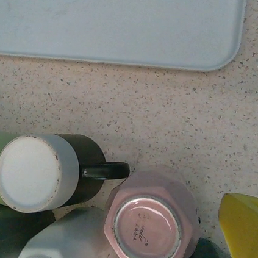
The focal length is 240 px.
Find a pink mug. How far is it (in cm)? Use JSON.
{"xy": [146, 228], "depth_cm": 16.5}
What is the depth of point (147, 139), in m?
0.284
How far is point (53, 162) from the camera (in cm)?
20.3
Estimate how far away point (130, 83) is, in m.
0.301
